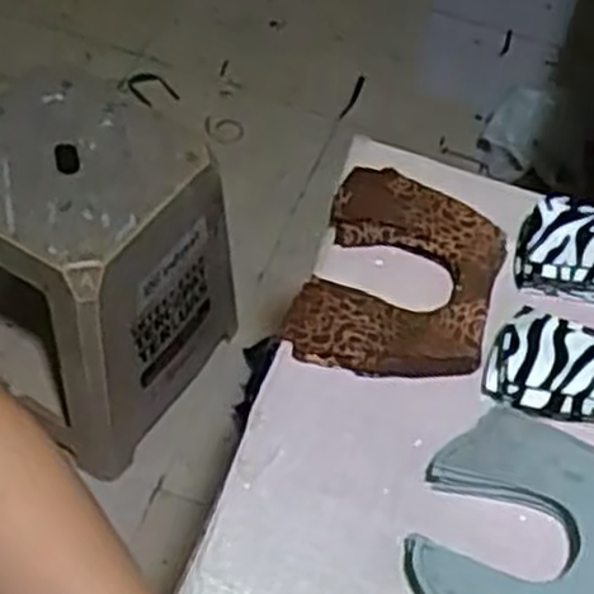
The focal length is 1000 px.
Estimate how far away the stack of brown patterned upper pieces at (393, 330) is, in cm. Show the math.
Opposite edges: (412, 178), (364, 376)
Physical span ≈ 14.5 cm
Span in pixels = √((412 − 364)² + (376 − 178)²) = 204 px
Depth = focal length × physical span ÷ span in pixels = 1000 × 14.5 ÷ 204 = 71.1 cm
